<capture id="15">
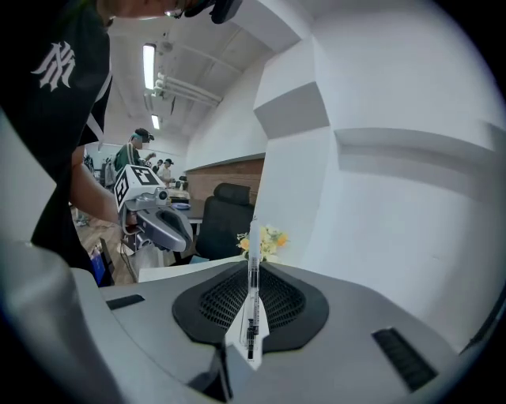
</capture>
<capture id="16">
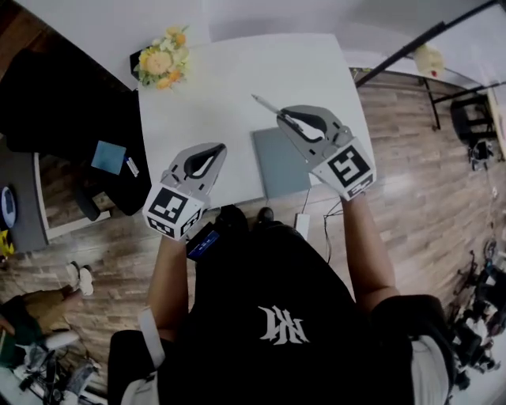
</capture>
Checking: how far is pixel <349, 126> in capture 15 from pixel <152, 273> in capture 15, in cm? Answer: 82.0cm
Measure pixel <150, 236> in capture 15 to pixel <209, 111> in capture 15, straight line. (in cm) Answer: 247.8cm
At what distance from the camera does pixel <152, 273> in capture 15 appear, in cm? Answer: 28.2cm
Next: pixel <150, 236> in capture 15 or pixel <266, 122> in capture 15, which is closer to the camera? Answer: Pixel <150, 236> in capture 15
